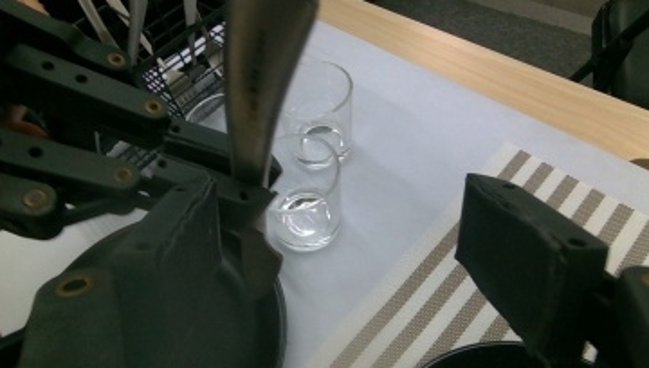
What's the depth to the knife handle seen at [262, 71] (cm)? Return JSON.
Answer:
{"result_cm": 8.5}
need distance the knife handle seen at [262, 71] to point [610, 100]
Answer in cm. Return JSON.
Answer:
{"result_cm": 48.2}
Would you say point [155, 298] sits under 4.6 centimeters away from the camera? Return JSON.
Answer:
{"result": false}
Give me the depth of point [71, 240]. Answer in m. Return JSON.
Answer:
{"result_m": 0.385}
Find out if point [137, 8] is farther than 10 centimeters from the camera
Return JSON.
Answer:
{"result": true}
